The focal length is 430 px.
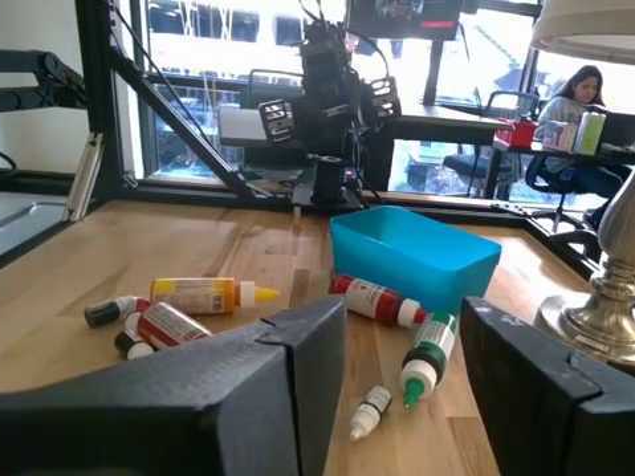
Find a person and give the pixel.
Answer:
(585,90)

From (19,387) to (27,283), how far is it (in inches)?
7.02

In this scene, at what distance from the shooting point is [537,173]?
302.2 cm

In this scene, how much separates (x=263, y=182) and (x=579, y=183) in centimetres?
275.6

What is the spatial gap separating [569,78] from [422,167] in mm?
1206

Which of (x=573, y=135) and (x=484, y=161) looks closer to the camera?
(x=573, y=135)

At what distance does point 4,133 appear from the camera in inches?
126.14

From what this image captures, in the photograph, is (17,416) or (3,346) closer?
(17,416)

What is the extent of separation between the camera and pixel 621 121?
7.395ft

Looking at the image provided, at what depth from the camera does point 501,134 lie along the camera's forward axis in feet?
7.678

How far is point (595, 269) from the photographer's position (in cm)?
57.2

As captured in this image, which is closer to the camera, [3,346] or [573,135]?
[3,346]

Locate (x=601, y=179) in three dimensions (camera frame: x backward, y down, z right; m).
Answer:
(-2.695, -0.396, 1.915)

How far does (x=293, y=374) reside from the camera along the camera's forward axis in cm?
7.0

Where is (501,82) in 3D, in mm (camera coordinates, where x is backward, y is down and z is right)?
(-3319, -1253, 1486)

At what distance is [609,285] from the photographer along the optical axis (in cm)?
37.3

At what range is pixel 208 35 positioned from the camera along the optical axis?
3.475 metres

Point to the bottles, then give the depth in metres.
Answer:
[203,295], 0.436 metres

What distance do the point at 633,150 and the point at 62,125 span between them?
367.8 cm
